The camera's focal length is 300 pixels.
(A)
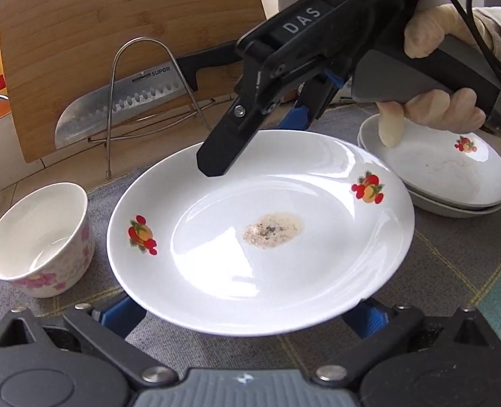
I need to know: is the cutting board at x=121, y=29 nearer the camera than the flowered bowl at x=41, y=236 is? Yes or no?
no
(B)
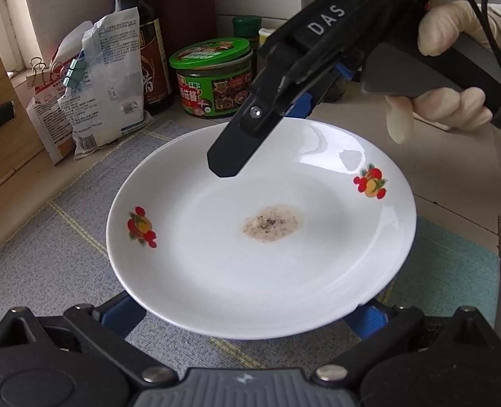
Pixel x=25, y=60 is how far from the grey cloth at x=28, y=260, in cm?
33.8
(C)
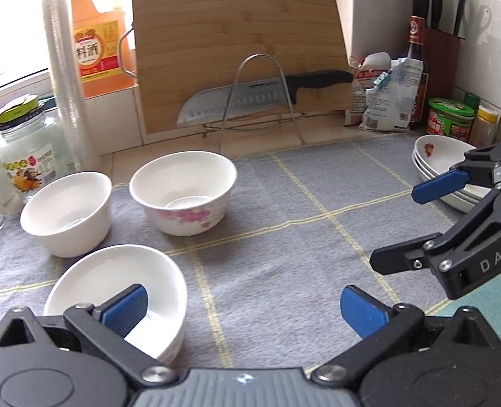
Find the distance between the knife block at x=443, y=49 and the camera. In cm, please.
46.8
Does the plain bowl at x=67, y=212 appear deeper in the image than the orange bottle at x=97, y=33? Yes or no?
no
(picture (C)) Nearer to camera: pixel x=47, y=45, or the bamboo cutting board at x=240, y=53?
pixel x=47, y=45
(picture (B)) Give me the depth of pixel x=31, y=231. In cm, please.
23.9
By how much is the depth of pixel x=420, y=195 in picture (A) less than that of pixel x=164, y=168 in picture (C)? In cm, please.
11.1
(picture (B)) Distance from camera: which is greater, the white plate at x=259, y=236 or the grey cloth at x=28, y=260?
grey cloth
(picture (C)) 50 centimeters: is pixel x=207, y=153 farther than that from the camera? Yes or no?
no
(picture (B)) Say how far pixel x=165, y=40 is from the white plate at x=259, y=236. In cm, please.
31.2
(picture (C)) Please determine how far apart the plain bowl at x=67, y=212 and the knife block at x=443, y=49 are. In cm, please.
73.2
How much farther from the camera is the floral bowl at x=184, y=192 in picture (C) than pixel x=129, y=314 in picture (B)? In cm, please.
23.2
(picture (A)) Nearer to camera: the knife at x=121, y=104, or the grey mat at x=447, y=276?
grey mat
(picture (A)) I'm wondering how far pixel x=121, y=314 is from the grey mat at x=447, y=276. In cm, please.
22.5
